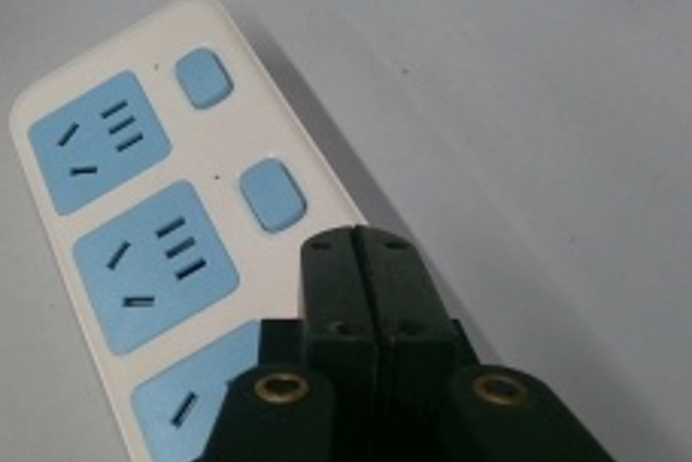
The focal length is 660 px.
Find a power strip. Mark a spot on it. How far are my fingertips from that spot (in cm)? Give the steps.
Where the fingertips would meet: pixel (336, 269), depth ≈ 11.2 cm
Power strip: pixel (183, 183), depth ≈ 16.5 cm
Forward = object depth − fingertip depth = 16.5 − 11.2 = 5.3 cm
Right of the fingertips ≈ -3.4 cm
Down from the fingertips ≈ -1.8 cm
Straight-line distance = √(forward² + right² + down²) = √(5.3² + (-3.4)² + (-1.8)²) = 6.5 cm
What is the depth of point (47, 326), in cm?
19.3
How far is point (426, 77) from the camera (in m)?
0.196
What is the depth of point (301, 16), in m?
0.217
